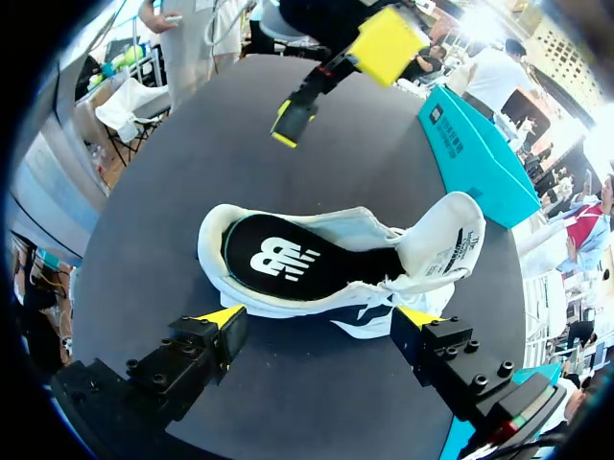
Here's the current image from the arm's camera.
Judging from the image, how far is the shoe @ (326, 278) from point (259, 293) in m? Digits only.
0.055
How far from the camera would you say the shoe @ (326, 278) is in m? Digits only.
0.160
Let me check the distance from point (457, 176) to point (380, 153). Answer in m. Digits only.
0.175
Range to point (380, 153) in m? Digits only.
0.363
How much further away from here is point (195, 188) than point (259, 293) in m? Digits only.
0.111
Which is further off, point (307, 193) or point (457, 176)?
point (457, 176)
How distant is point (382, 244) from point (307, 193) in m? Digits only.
0.156
